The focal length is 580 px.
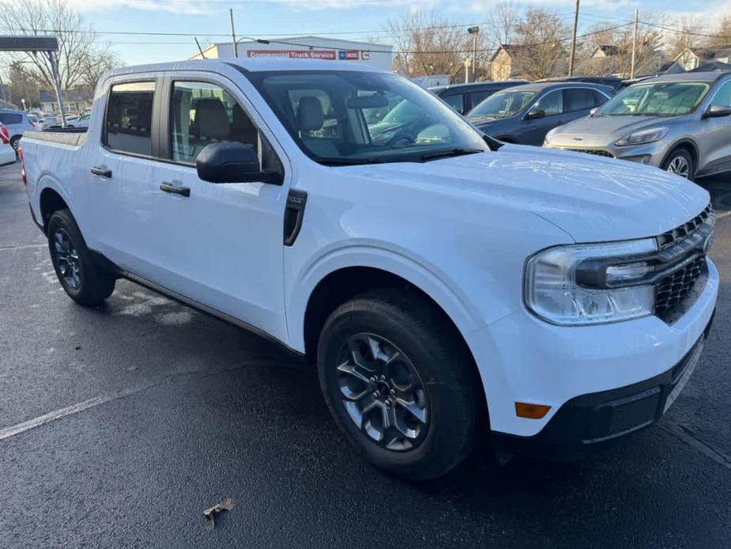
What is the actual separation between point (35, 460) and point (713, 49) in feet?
259

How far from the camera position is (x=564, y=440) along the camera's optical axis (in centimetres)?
204

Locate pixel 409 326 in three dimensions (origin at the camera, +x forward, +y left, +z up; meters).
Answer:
(2.24, -0.17, -0.20)

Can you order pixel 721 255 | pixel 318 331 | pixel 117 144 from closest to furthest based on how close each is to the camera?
pixel 318 331, pixel 117 144, pixel 721 255

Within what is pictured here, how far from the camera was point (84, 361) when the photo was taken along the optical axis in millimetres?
3998

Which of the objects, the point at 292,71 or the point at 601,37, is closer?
the point at 292,71

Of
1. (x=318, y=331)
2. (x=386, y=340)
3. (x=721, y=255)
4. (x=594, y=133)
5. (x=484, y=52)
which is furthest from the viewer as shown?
(x=484, y=52)

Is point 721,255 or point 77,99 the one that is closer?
point 721,255

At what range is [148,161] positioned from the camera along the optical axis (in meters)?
3.60

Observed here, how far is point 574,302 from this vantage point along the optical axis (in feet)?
6.46

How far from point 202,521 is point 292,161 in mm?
1626

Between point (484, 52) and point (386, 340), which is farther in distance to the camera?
point (484, 52)

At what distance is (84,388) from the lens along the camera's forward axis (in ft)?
11.9

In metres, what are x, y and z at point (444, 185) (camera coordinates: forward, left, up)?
(2.32, -0.32, 0.36)

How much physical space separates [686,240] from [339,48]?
49.1m

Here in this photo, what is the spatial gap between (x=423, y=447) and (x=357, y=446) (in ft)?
1.43

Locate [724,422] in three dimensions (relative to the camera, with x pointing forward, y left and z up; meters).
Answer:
(2.94, -1.83, -0.75)

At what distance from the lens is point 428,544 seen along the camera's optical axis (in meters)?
2.25

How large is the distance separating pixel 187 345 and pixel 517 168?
2.71 meters

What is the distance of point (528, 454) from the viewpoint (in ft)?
7.04

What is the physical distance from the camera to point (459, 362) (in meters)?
2.17

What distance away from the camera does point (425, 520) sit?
237cm

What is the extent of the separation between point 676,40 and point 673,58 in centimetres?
232
